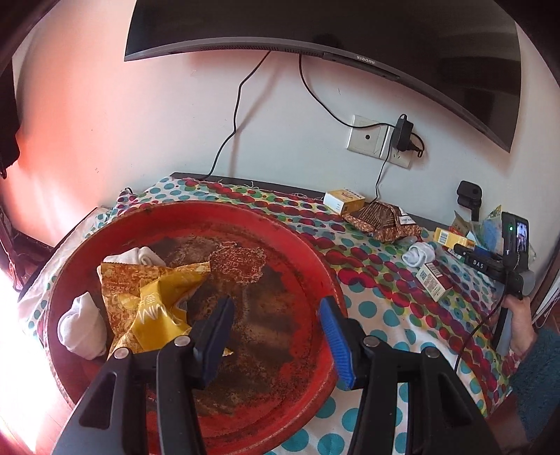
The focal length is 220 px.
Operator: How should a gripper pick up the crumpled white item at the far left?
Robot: Close the jaws gently around a raised fold and lift it straight up.
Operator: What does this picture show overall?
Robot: A large round red tray with crumpled items in it sits on a dotted tablecloth, with small boxes and a brown packet nearby, a screen on the wall above, and a person's hand holding a black device at the right.
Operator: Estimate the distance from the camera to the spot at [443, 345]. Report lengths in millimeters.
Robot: Roughly 180 mm
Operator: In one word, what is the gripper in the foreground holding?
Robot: Nothing
